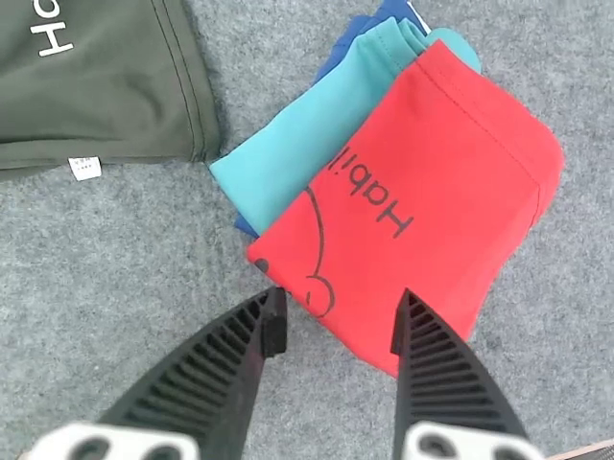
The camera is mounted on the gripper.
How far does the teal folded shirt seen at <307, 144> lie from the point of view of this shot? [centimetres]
About 25.5 cm.
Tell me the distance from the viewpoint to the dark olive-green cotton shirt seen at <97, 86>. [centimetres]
About 26.7 cm.
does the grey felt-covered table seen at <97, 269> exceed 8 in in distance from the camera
Yes.
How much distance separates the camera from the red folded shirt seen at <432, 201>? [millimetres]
About 253 mm.
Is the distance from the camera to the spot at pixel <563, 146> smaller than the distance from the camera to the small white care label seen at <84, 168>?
No.
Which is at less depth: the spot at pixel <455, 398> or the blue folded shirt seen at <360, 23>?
The spot at pixel <455, 398>.
